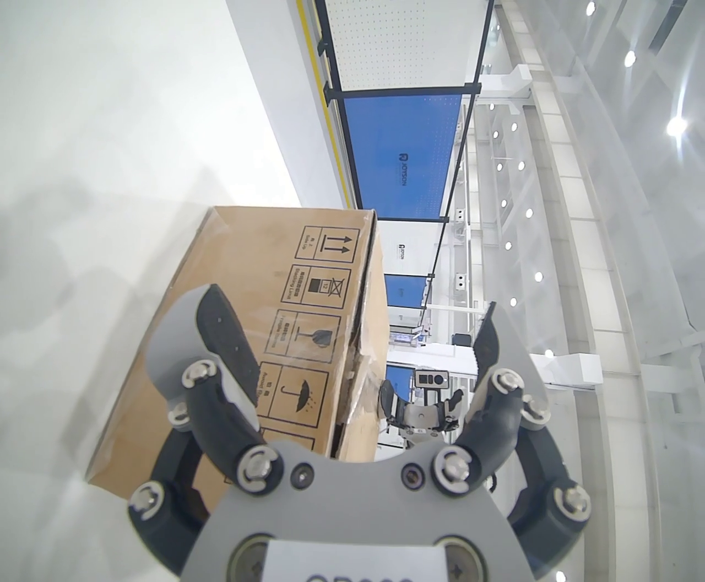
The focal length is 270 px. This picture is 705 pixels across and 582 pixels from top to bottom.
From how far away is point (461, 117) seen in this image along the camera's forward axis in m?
2.028

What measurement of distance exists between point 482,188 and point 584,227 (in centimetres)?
293.1

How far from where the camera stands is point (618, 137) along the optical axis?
4.356 metres

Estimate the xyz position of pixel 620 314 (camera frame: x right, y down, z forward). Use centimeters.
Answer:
(460.7, 40.8, 433.3)

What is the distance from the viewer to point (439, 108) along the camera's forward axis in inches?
77.13

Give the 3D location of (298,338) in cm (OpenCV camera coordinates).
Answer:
(-4.1, 3.2, 18.2)

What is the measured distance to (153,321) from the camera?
0.204m

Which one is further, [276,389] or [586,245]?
[586,245]

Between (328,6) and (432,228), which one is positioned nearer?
(328,6)

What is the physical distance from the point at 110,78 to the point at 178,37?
8.4 centimetres

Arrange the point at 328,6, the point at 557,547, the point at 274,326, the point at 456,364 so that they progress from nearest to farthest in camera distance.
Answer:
the point at 557,547
the point at 274,326
the point at 328,6
the point at 456,364

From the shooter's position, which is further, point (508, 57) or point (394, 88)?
point (508, 57)

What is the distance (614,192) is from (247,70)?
6648 mm

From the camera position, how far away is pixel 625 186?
14.118ft

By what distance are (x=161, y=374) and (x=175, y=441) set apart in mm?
20

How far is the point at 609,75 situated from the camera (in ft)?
14.329

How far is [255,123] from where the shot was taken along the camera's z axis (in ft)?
1.016

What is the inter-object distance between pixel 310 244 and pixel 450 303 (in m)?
6.882

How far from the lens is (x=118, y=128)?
0.166m

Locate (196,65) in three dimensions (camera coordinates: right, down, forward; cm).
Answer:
(-14.4, -20.1, 21.9)

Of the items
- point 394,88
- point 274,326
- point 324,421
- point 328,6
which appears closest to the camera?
point 324,421

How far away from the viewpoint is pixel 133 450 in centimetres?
16.3

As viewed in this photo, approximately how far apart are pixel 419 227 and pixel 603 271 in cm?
398.9
